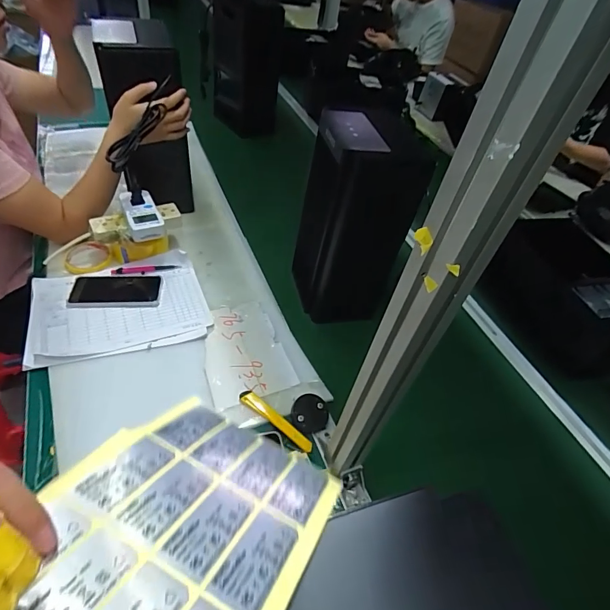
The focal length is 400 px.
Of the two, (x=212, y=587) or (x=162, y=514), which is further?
(x=162, y=514)

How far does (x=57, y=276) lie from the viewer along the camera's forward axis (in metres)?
0.797

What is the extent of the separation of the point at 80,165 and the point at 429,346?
3.727ft

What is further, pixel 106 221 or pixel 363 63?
pixel 363 63

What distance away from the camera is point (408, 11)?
6.769 feet

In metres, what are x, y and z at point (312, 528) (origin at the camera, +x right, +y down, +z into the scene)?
(0.004, 0.118, 0.211)

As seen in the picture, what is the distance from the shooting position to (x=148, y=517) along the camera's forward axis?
18.6 cm

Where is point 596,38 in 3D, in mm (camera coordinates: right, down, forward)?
(132, -121, 181)

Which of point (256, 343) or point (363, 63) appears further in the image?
point (363, 63)

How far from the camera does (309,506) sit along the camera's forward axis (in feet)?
0.734

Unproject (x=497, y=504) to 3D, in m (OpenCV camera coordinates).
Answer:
(0.302, 0.313, 0.626)

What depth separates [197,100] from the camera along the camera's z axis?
51.06 inches

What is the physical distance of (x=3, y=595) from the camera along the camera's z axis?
0.129 metres

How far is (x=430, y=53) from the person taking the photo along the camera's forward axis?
210.7cm

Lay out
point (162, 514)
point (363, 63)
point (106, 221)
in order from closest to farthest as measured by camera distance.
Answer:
point (162, 514)
point (106, 221)
point (363, 63)

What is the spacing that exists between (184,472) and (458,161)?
0.809ft

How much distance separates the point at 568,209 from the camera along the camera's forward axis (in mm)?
1251

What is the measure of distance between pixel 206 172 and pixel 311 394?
2.181 ft

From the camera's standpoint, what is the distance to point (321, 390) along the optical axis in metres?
0.675

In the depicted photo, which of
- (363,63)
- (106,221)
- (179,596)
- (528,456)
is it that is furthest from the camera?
(363,63)

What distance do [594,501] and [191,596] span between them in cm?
68.2

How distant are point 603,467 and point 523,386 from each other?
164mm

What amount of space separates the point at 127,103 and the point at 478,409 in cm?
84.4
